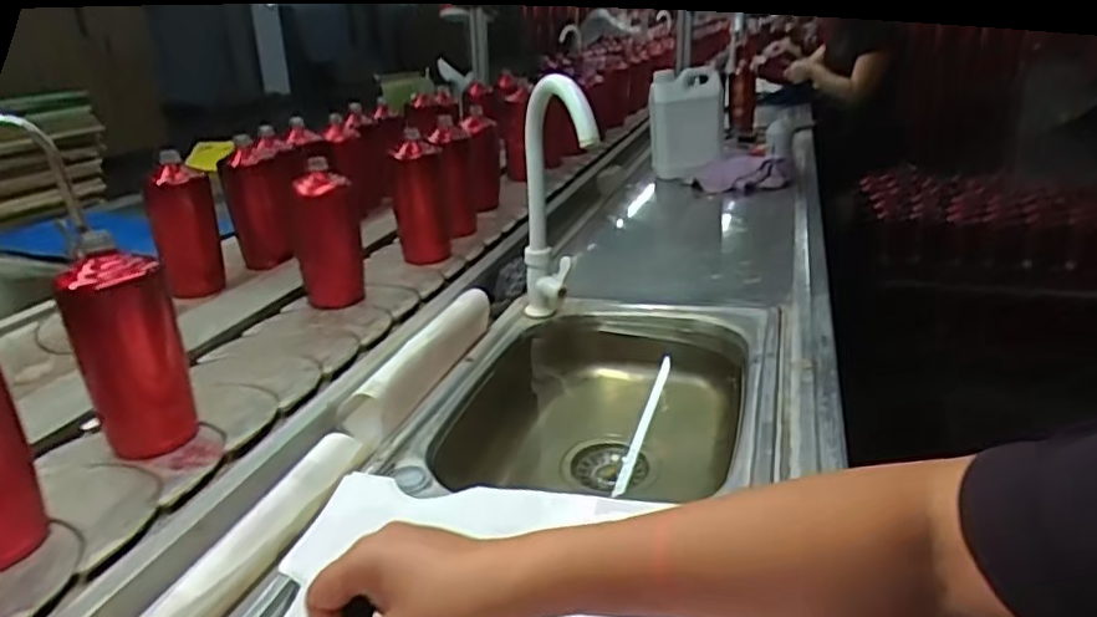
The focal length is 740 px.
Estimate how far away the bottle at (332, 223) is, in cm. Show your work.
Endpoints: (320, 156), (334, 309)
Real size ≈ 20.4 cm
Apparent size = √((334 - 320)² + (309 - 156)²) = 154 px
Distance from the camera = focal length · real size / apparent size = 740 · 20.4 / 154 = 98.0 cm
